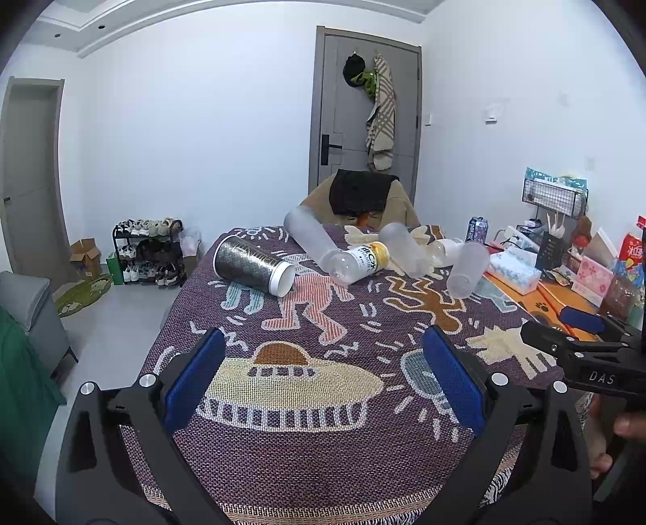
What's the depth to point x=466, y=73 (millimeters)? Approximately 1050 mm.
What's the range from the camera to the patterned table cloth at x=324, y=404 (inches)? 9.2 in, roughly.
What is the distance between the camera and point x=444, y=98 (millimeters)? I'd estimate 1348 mm.
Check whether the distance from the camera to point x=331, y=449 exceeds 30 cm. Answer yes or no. no
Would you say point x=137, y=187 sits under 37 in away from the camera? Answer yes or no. no
